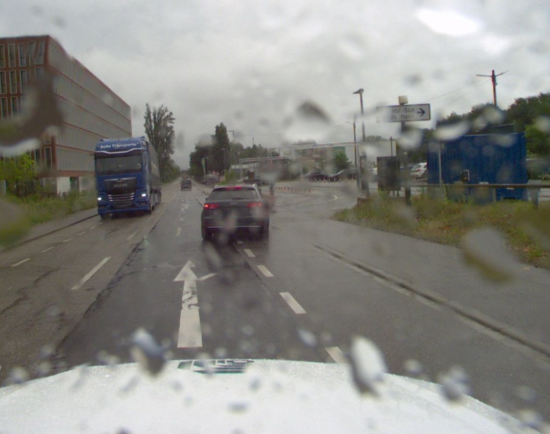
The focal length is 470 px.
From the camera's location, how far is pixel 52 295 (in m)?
6.44

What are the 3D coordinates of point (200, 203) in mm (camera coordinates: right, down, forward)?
(-1885, -324, 11392)

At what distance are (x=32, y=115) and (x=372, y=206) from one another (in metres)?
54.4

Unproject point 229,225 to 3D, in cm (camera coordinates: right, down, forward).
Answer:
(-117, 19, 1139)

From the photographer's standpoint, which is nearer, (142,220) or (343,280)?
(343,280)

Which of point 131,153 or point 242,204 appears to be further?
point 131,153

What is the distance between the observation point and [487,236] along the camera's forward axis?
30.3 ft

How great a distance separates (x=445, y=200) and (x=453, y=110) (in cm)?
263

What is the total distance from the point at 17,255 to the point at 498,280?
403 inches

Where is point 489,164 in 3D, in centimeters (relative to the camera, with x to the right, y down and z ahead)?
(692, -178, 1659)

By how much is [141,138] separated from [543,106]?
1840 cm

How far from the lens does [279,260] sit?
8.67 m

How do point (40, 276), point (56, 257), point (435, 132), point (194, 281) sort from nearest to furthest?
1. point (194, 281)
2. point (40, 276)
3. point (56, 257)
4. point (435, 132)

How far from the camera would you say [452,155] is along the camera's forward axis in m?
17.1

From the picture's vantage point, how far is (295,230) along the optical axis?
536 inches

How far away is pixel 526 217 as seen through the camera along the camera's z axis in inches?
386

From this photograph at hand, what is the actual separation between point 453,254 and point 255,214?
15.2 feet

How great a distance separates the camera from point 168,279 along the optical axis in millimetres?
7093

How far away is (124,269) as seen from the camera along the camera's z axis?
8087mm

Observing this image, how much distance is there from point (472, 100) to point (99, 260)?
36.8ft

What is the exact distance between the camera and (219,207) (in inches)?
450

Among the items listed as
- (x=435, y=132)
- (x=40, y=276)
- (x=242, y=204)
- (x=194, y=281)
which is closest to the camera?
(x=194, y=281)

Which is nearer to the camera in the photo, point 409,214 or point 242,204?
point 242,204
